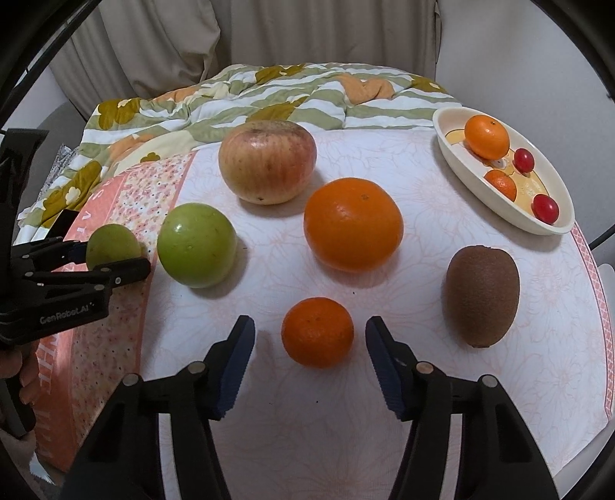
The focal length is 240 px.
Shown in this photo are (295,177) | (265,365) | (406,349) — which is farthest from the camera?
(295,177)

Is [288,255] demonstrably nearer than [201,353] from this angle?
No

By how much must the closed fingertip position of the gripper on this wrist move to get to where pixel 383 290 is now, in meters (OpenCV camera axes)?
(0.047, -0.019, 0.016)

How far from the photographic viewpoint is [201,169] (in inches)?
8.58

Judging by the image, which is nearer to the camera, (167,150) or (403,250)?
(403,250)

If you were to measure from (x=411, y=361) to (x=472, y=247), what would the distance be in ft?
0.290

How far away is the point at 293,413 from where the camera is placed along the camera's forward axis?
114mm

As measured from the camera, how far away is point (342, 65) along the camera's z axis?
0.821 m

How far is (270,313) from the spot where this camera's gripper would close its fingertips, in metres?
0.029

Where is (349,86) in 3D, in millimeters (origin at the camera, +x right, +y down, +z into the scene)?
(132, -567, 598)

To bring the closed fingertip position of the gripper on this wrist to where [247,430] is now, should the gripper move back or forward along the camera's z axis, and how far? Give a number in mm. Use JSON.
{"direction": "back", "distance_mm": 19}

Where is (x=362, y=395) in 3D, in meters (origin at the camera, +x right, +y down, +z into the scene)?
(0.031, 0.075, 0.116)

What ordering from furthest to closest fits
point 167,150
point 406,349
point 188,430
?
point 167,150, point 406,349, point 188,430

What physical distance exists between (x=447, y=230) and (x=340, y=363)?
0.128 m

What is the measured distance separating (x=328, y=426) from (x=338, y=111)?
676mm

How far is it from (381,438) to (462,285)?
99 mm

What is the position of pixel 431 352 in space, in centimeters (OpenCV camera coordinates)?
(7.6, 5.5, 12.3)

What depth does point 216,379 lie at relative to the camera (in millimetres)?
67

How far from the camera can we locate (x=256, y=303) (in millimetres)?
148

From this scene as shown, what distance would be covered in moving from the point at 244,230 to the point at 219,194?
2.08 inches

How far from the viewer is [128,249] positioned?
0.479ft

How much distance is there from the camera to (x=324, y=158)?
208 mm

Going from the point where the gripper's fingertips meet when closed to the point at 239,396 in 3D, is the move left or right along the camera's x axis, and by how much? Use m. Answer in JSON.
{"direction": "left", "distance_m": 0.042}

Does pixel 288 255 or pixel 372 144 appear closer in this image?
pixel 288 255

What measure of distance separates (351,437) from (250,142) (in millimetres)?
188

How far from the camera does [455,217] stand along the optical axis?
168 mm

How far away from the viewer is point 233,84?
72.8 centimetres
